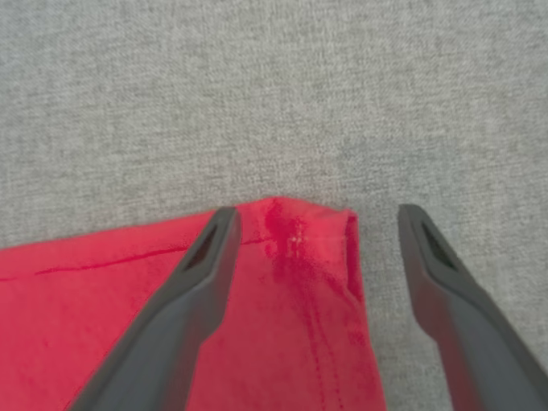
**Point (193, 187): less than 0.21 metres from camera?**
Yes.

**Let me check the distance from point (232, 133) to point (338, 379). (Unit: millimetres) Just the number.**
76

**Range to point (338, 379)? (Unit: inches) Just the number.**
4.4

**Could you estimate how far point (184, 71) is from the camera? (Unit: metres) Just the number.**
0.117

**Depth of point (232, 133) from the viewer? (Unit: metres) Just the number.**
0.116

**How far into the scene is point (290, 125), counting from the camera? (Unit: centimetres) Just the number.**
11.5

